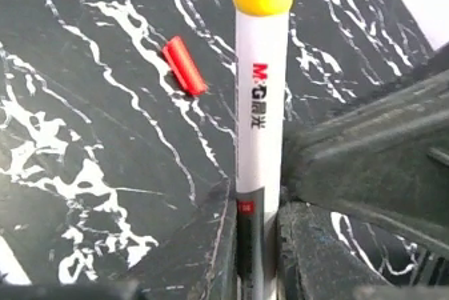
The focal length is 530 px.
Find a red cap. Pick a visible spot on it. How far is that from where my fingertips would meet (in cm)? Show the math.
Where the fingertips would meet: at (258, 196), depth ~ 14.9 cm
Red cap: at (175, 52), depth ~ 35.7 cm
Ahead = object depth - fingertip depth = 35.7 - 14.9 = 20.8 cm
Right of the fingertips ~ -6.0 cm
Down from the fingertips ~ -7.1 cm
Total distance = sqrt(ahead**2 + right**2 + down**2) = sqrt(20.8**2 + (-6.0)**2 + (-7.1)**2) = 22.8 cm
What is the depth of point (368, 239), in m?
0.443
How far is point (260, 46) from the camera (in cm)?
9.7
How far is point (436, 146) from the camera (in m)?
0.126
